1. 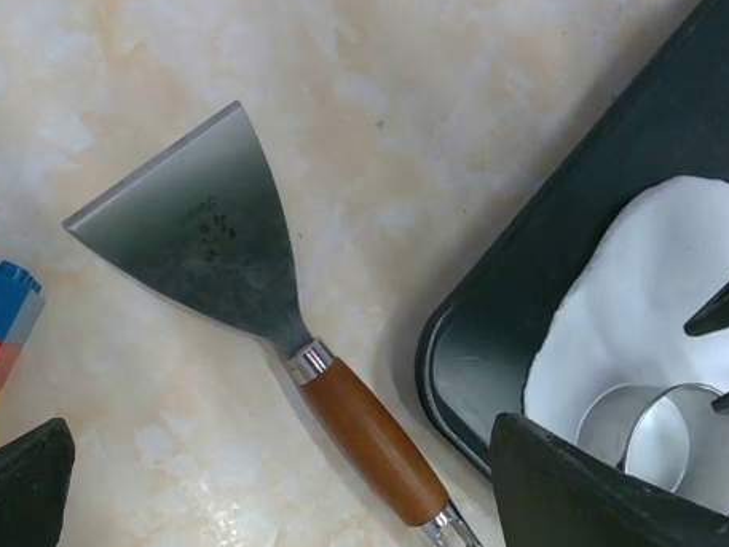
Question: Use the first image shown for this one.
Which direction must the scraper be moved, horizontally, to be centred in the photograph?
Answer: Right

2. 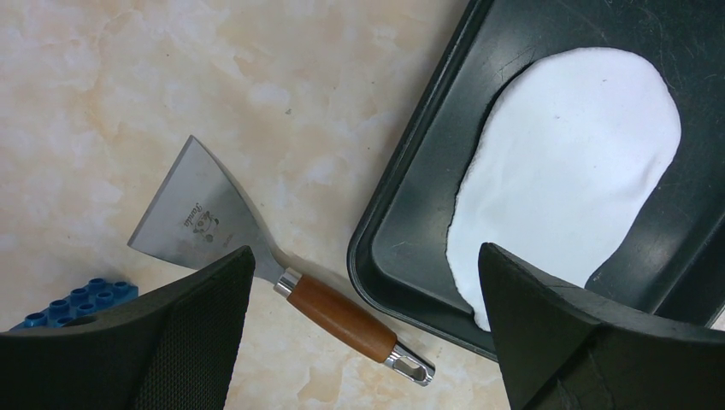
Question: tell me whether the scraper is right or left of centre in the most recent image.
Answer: Left

